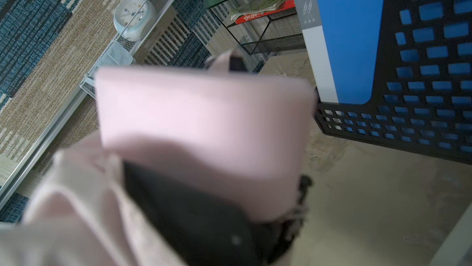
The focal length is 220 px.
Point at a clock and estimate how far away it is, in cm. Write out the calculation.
Pixel: (140, 24)
Opposite edges: (117, 6), (150, 28)
Apparent size = √((150 - 117)² + (28 - 6)²) = 40 px
True size ≈ 10.1 cm
Depth = focal length · true size / apparent size = 220 · 10.1 / 40 = 55.5 cm
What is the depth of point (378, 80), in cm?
26.8
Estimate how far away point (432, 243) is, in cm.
27.1
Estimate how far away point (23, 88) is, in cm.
56.7
